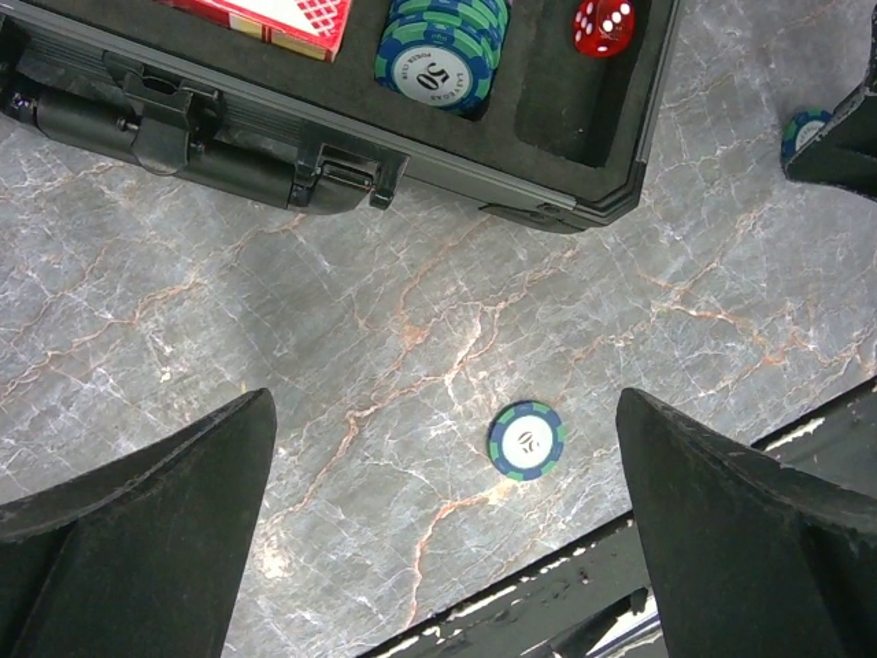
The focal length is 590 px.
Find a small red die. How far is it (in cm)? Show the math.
Location: (603, 44)
Opposite edges: (574, 28), (633, 28)
Size in the image = 633 − 574 = 59 px
Actual size ≈ 2.2 cm
Distance = focal length × actual size / size in the image = 590 × 2.2 / 59 = 22.0 cm
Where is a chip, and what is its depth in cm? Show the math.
Location: (526, 435)
Opposite edges: (508, 476), (543, 405)
Size in the image = √((543 − 508)² + (476 − 405)²) = 79 px
Actual size ≈ 3.9 cm
Distance = focal length × actual size / size in the image = 590 × 3.9 / 79 = 29.1 cm
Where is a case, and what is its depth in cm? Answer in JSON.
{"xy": [151, 88], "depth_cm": 17.7}
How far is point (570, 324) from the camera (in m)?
0.295
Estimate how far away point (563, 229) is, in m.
0.247
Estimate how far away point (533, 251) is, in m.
0.285
